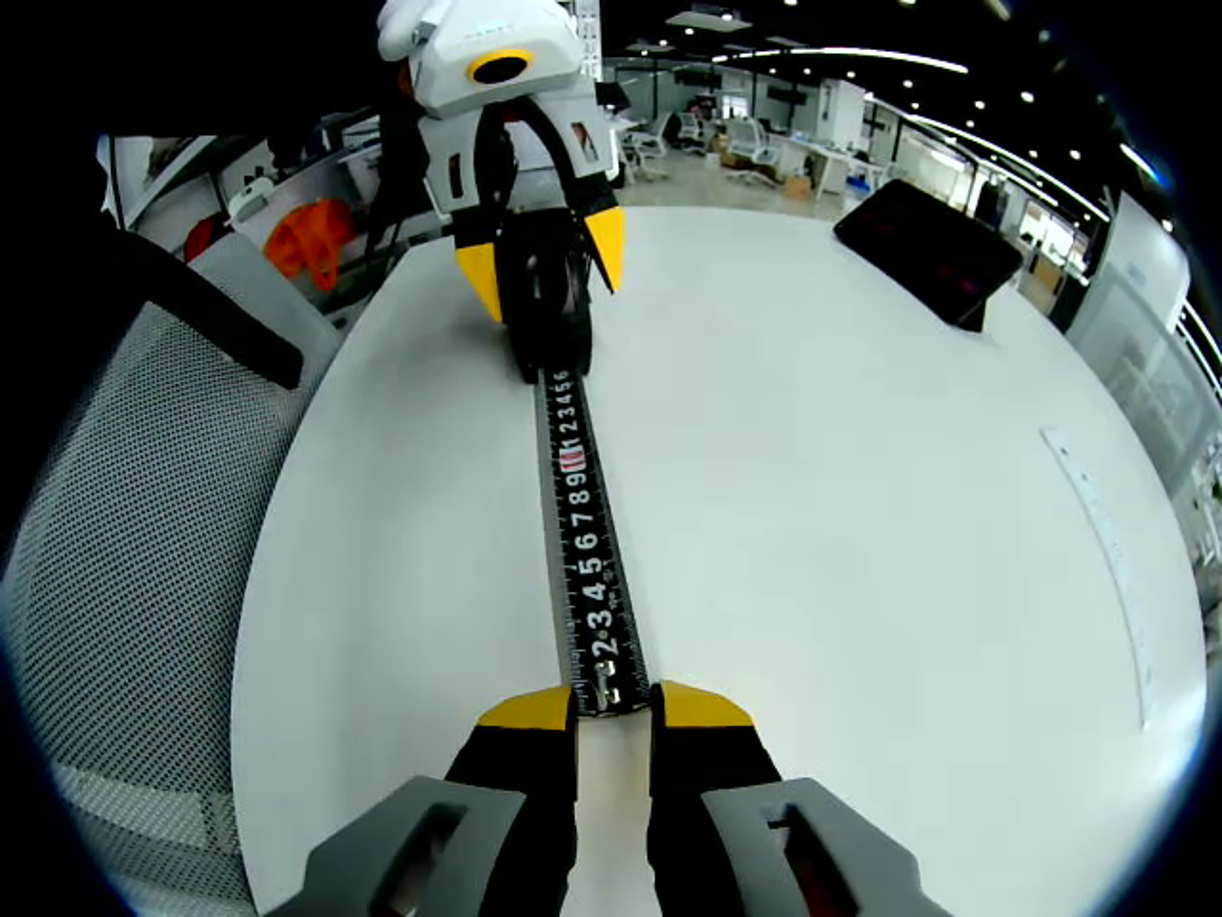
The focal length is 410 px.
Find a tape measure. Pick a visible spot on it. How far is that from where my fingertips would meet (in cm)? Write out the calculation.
Where the fingertips would meet: pixel (628, 670), depth ≈ 12.5 cm
Tape measure: pixel (608, 679), depth ≈ 11.7 cm
Ahead = object depth − fingertip depth = 11.7 − 12.5 = -0.8 cm
Right of the fingertips ≈ -0.7 cm
Down from the fingertips ≈ -0.1 cm
Total distance = √(ahead² + right² + down²) = √((-0.8)² + (-0.7)² + (-0.1)²) = 1.1 cm
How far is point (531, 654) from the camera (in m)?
0.14
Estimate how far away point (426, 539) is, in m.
0.17
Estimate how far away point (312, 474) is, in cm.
19.1
